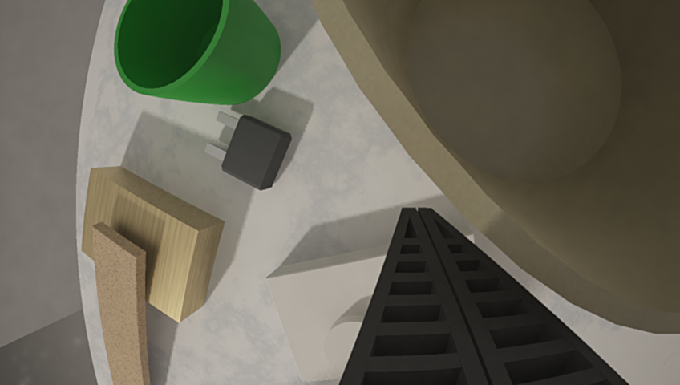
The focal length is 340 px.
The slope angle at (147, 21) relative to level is 89 degrees.
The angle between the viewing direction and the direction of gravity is 13 degrees.
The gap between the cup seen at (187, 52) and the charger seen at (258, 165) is 0.004 m.
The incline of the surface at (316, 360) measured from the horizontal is 0 degrees.
